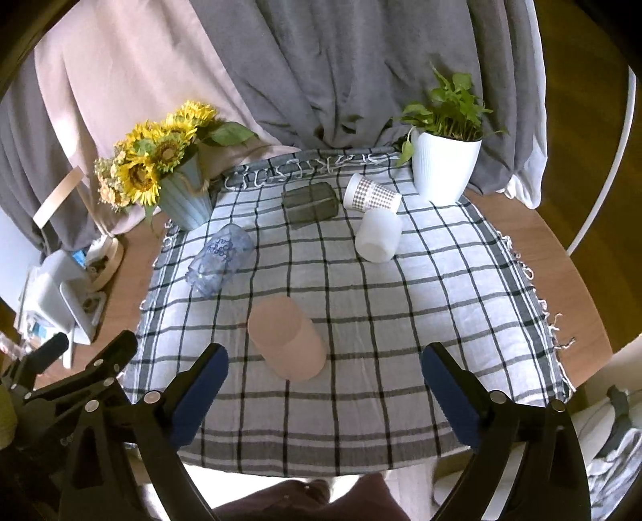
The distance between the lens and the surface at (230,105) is 16.8 in.
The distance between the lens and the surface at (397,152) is 21.2 in.
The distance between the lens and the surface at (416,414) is 9.6 in.
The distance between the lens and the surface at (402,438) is 9.1 in.
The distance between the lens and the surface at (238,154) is 21.1 in.
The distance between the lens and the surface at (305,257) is 16.1 in.
